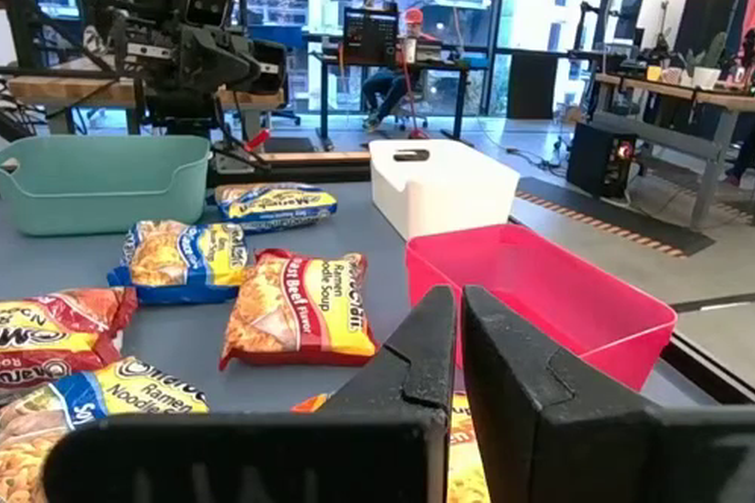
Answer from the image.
If the robot picked up the blue-and-yellow packet at 185,259, it would carry it to the red Maruchan packet at 14,343 by moving it to the left in the frame.
Gripper direction (vertical, image) to get closer to the red Maruchan packet at 14,343: down.
Looking at the image, the blue-and-yellow packet at 185,259 is positioned relative to the red Maruchan packet at 14,343 in this vertical direction: up.
